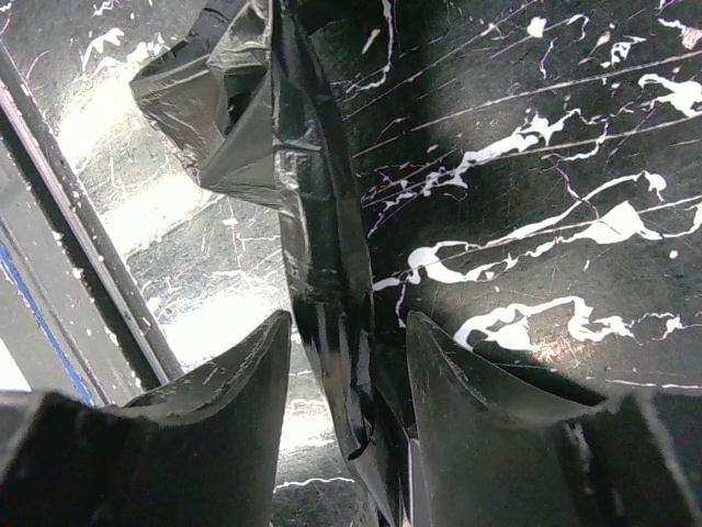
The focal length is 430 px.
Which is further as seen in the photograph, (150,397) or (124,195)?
(124,195)

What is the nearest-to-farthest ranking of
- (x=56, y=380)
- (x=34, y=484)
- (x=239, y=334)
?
1. (x=34, y=484)
2. (x=239, y=334)
3. (x=56, y=380)

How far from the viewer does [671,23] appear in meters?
0.144

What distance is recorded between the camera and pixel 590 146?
16.2 centimetres

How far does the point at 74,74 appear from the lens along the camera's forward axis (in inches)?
9.61

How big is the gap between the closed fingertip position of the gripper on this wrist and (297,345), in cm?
9.8

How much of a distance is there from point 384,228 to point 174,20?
14.7 cm

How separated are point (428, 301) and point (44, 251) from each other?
267mm

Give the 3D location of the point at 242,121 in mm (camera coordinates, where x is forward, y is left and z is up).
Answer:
(140, 37, 48)

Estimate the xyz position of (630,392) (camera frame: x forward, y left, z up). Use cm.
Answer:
(18.0, -11.7, -5.3)

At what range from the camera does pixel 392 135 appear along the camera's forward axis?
0.616 ft

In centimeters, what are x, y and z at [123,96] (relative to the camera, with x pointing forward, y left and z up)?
(23.5, 12.8, 9.5)

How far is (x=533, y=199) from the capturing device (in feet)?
0.571

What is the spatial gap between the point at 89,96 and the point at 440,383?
0.260m

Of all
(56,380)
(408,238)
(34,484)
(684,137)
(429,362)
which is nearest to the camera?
(34,484)

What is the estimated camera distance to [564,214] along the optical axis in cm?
17.1

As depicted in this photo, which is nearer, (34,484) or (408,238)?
(34,484)

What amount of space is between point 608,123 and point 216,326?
221 mm

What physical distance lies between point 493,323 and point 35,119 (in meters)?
0.296

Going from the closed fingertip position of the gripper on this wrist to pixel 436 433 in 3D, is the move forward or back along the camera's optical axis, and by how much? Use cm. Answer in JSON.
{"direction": "back", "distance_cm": 5.0}

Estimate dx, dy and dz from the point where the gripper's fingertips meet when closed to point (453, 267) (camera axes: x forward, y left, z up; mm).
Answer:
(45, -46, 20)

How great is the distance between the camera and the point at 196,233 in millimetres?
242

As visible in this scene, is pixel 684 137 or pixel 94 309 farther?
pixel 94 309

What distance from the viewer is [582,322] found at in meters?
0.180

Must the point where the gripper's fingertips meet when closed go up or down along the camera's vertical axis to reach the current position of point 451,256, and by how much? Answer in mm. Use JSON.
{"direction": "up", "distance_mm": 25}

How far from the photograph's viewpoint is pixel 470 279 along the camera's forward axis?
192mm

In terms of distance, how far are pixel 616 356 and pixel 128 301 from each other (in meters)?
0.284
